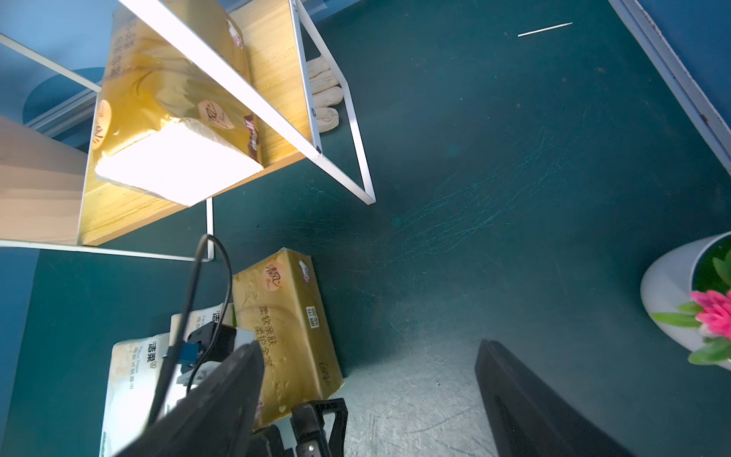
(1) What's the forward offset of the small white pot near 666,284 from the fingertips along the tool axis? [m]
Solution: 0.103 m
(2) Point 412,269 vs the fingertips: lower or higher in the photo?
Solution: Higher
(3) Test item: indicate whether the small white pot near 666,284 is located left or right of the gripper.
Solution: Right
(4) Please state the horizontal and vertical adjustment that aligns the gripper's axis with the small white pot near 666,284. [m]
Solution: 0.244 m right / 0.051 m down
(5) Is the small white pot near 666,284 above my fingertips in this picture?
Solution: Yes
